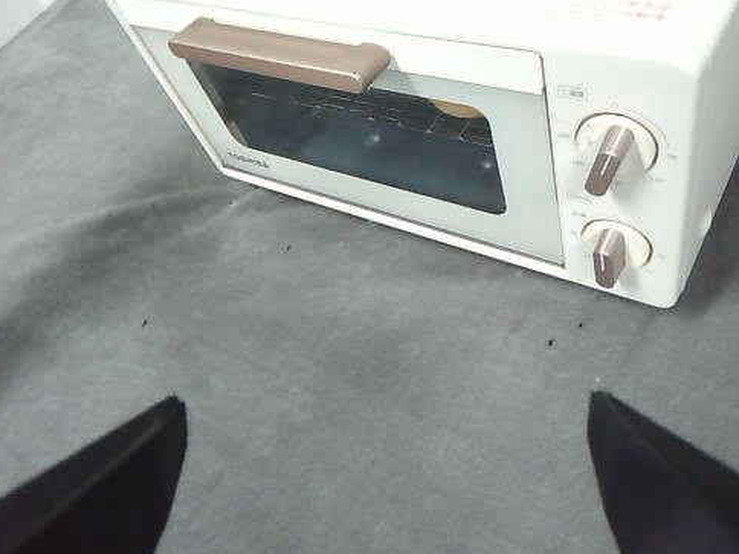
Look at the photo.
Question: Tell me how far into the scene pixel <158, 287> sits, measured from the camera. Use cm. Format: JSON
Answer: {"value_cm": 55.0}

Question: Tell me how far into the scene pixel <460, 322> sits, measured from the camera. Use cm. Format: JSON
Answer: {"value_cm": 45.5}

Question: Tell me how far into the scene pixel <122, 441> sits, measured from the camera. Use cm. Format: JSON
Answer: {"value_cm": 10.4}

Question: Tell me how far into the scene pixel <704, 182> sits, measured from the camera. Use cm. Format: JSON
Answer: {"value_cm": 33.1}

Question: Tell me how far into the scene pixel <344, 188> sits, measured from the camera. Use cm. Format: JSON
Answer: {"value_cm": 49.6}

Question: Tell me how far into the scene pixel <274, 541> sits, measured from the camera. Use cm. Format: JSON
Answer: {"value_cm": 40.8}

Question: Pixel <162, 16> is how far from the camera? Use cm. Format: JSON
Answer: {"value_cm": 42.5}

